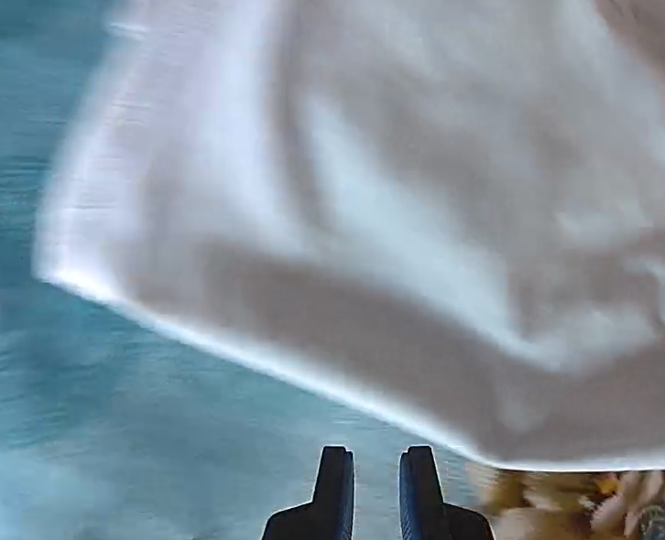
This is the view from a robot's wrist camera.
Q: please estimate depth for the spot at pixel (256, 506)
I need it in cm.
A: 26.0 centimeters
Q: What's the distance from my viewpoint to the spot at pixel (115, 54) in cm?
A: 23.4 centimeters
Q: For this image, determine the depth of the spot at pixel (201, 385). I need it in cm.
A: 25.1 centimeters
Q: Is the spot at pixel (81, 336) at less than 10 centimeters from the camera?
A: No
